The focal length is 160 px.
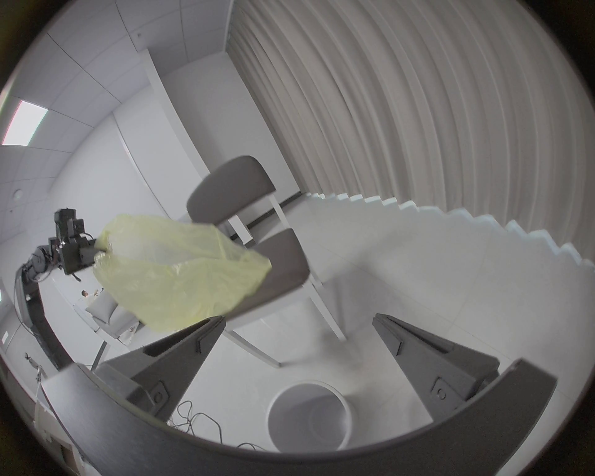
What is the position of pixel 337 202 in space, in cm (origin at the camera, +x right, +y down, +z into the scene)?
(47.2, -42.8, 186.3)

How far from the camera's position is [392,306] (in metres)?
0.619

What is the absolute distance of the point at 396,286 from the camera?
68.4cm

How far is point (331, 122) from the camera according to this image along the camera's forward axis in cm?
131.7

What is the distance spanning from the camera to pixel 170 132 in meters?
1.488

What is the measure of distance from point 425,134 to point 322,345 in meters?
1.291

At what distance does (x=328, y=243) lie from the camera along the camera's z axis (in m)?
1.260

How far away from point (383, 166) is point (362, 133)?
31.8 centimetres

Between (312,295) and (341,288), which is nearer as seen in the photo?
(312,295)

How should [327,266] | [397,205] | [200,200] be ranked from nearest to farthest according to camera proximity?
[200,200]
[327,266]
[397,205]

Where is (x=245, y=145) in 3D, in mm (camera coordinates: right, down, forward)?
(-787, -1409, 2170)

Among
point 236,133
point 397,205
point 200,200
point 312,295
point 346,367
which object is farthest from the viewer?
point 236,133

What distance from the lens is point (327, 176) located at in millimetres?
1811

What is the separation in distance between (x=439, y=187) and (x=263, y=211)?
7.662 ft

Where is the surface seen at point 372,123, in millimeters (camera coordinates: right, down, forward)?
(569, -873, 997)

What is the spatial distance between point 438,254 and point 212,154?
8.963 feet

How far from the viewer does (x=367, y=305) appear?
689mm

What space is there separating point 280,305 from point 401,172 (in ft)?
4.030

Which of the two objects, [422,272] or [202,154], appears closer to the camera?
[422,272]

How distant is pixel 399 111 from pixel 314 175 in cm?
141.0

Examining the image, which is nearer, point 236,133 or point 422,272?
point 422,272

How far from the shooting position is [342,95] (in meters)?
1.003

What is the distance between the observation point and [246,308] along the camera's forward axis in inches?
16.15
